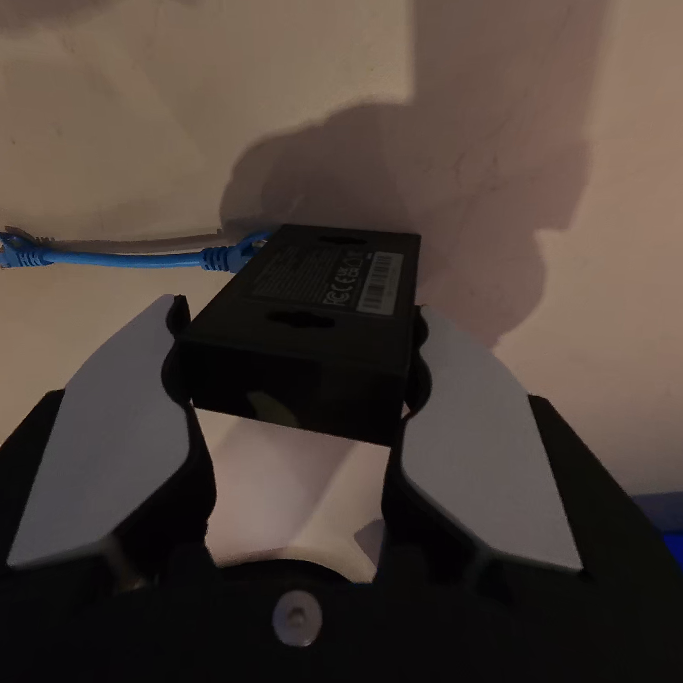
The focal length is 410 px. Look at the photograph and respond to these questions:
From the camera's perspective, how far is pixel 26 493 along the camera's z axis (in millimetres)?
61

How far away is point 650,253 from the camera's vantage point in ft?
0.472

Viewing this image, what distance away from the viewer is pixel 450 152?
136 mm

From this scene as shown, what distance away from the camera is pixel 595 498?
7.3 centimetres

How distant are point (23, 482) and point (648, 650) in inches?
3.59

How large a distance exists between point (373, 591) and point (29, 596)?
4.5 centimetres

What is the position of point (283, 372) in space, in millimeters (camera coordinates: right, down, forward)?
(-14, 7, 95)

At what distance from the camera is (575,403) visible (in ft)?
0.595

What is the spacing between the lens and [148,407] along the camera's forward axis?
7.9 centimetres

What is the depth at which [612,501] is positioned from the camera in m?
0.073

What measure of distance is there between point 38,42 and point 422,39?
0.445 ft

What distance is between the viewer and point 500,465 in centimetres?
7.6

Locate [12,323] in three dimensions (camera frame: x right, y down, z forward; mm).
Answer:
(-194, -11, 220)

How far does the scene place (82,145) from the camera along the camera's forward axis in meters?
0.154

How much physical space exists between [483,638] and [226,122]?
156 millimetres

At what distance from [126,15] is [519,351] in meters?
0.187

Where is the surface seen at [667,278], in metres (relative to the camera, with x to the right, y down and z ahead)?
(0.106, -0.021, 0.147)
